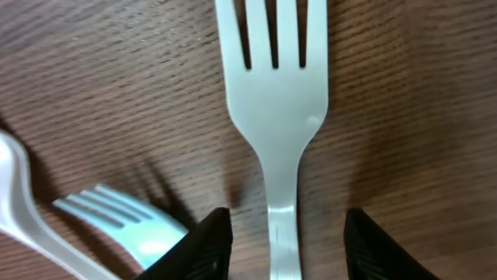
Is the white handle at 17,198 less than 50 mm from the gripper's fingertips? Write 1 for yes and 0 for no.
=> 0
